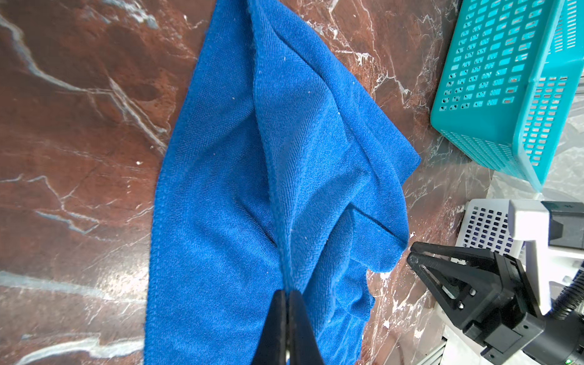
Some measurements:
Q1. Estimate how far from the lens the spot at column 314, row 81 is. Measure in cm. A rough figure will do.
A1. 17 cm.

Q2. Camera-to-spot at column 372, row 133 range (cm)? A rough figure will do.
A2. 22 cm.

Q3. Where along the depth axis is the spot at column 131, row 100, counting from the camera (cm)? A rough figure will do.
A3. 12 cm.

Q4. Are the camera and the spot at column 343, row 356 more than 20 cm apart?
A4. Yes.

Q5. How far off is the spot at column 402, row 133 from whoever took this picture (cm)? A rough figure will do.
A5. 28 cm.

Q6. Please tell me the depth of the spot at column 157, row 88 as seen from the camera. Measure in cm. A rough figure will do.
A6. 12 cm.

